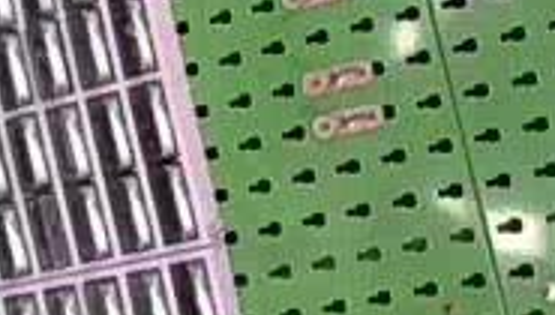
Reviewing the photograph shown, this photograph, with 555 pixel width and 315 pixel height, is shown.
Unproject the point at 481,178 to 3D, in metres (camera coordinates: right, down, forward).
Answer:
(0.212, 0.023, 0.745)

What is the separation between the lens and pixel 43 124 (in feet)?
1.93

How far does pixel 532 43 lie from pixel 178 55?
376 millimetres

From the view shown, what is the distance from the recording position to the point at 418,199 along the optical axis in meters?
0.74

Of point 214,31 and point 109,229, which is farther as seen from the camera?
point 214,31

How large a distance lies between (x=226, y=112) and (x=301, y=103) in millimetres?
84

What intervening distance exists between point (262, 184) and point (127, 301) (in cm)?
23.6

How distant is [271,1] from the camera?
0.75 m

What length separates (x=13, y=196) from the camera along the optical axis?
58.8 centimetres

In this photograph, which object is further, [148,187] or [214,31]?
[214,31]

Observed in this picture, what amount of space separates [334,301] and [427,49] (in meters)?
0.30

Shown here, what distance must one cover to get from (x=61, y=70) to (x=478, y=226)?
0.47 metres

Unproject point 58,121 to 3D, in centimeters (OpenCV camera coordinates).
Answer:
(-20.7, -3.4, 58.9)

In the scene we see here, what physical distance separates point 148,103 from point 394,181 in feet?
0.98

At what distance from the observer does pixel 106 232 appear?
590 mm

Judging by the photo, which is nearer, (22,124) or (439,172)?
(22,124)

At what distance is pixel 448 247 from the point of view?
745mm

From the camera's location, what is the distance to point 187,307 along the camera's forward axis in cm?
58.9

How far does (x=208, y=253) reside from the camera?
592 millimetres

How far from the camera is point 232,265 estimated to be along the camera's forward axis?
743mm

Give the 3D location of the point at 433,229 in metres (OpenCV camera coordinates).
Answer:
(0.164, 0.078, 0.745)
